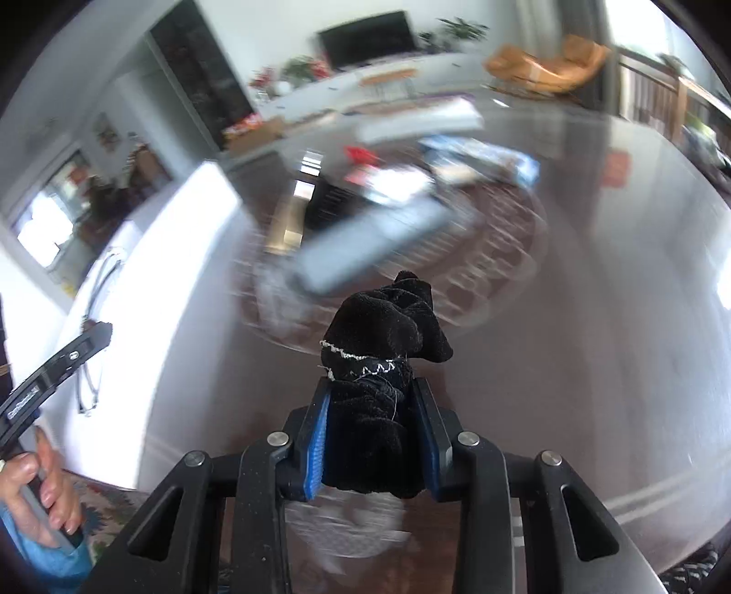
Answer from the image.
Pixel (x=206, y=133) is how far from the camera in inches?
100.7 inches
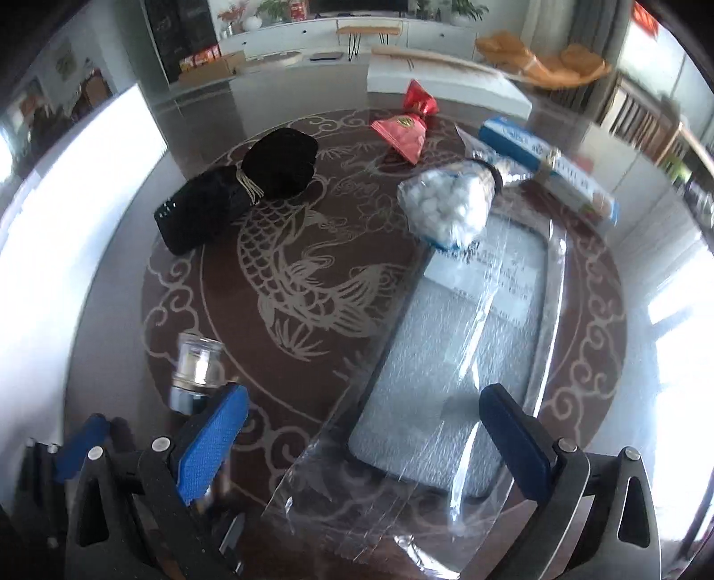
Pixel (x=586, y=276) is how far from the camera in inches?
5.6 inches
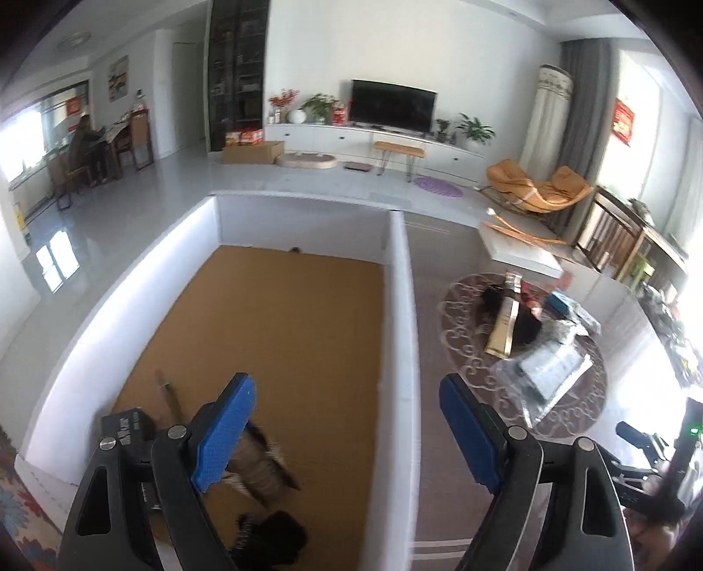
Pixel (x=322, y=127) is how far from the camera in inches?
94.6 inches
